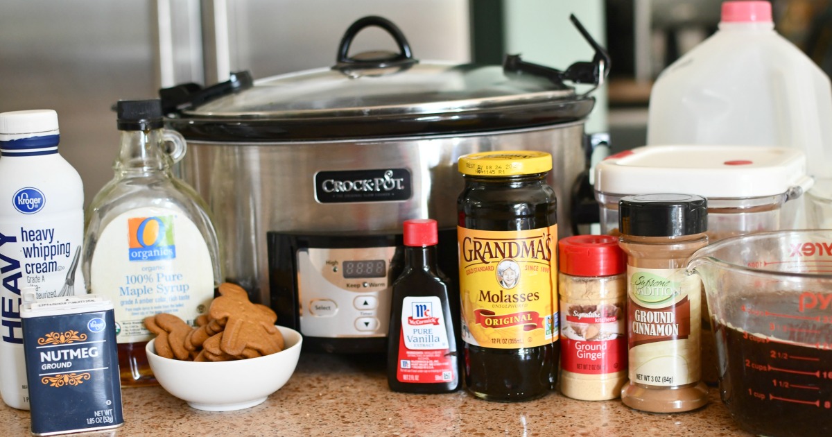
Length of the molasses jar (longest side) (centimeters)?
16.4 cm
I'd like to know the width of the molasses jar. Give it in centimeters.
6.5 cm
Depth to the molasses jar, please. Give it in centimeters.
87.3 cm
